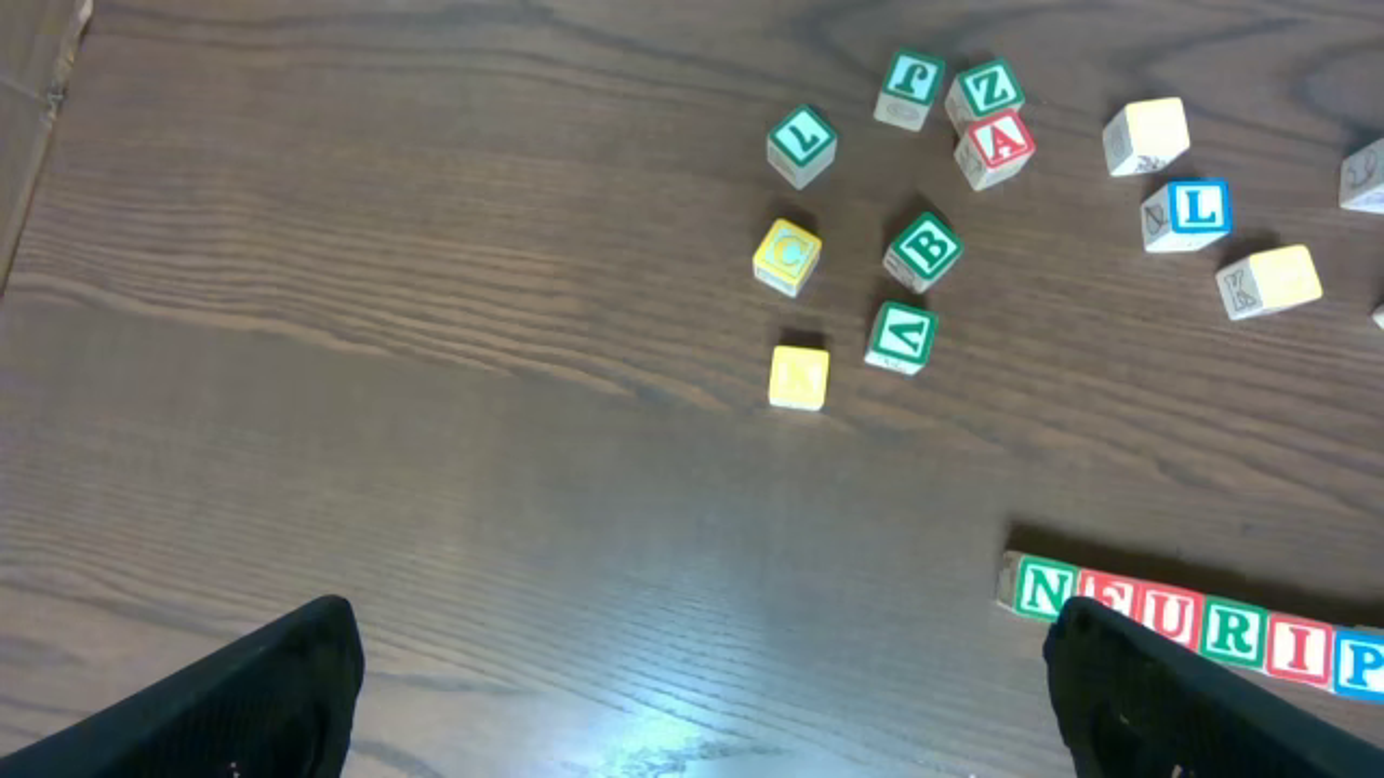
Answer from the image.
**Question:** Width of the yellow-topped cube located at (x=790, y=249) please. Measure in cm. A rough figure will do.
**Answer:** 3 centimeters.

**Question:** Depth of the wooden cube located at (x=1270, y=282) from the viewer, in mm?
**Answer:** 368 millimeters.

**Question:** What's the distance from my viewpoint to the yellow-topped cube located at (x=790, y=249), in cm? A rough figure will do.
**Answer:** 40 centimeters.

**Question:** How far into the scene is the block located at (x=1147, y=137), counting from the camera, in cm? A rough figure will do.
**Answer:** 39 centimeters.

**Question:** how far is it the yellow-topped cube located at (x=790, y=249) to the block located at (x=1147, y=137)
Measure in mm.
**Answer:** 206 millimeters.

